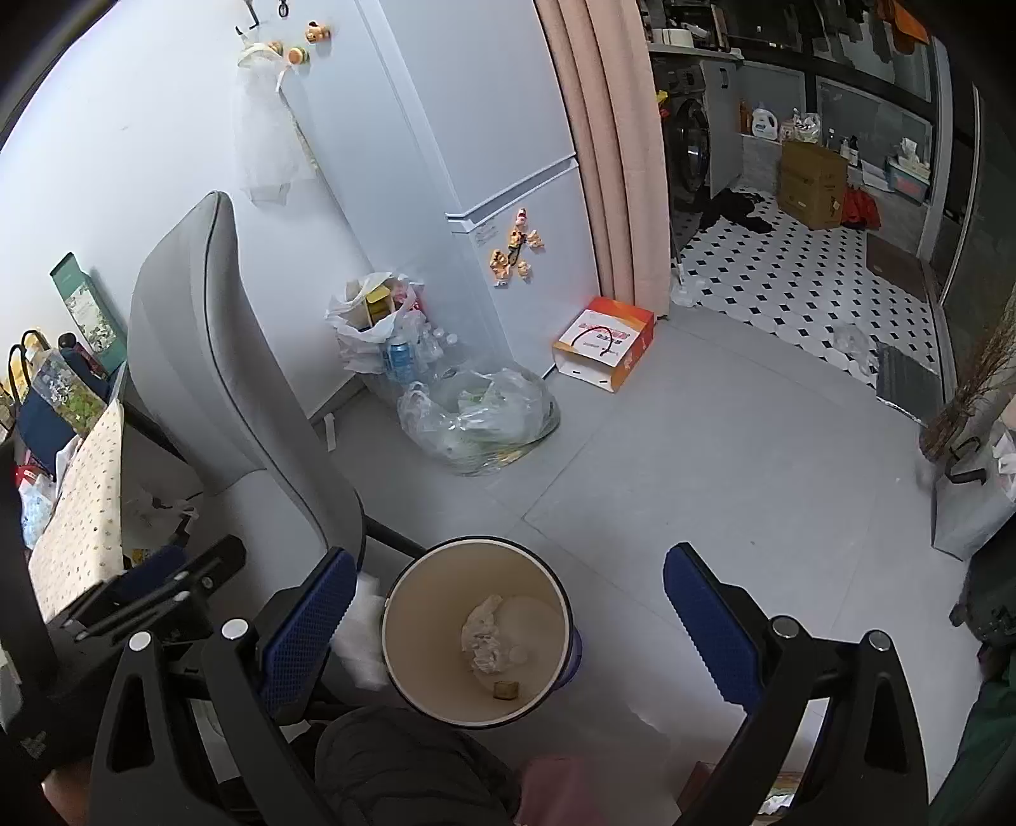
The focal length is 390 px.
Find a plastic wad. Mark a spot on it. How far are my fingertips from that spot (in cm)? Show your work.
Where the fingertips would meet: pixel (510, 543), depth ≈ 12.9 cm
Plastic wad: pixel (474, 420), depth ≈ 90.8 cm
Forward = object depth - fingertip depth = 90.8 - 12.9 = 77.9 cm
Right of the fingertips ≈ -7.7 cm
Down from the fingertips ≈ -7.2 cm
Distance = sqrt(forward^2 + right^2 + down^2) = sqrt(77.9^2 + (-7.7)^2 + (-7.2)^2) = 78.6 cm
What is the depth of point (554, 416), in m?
1.004
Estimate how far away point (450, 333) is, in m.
1.111
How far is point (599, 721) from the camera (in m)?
0.612
